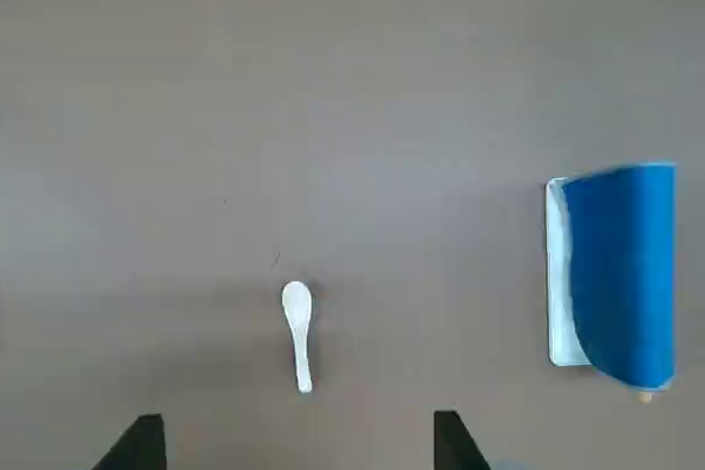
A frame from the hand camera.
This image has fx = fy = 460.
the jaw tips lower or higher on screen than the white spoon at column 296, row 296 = Lower.
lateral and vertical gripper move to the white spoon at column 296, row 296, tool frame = Left 3 cm / down 5 cm.
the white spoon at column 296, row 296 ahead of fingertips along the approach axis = 41 cm.
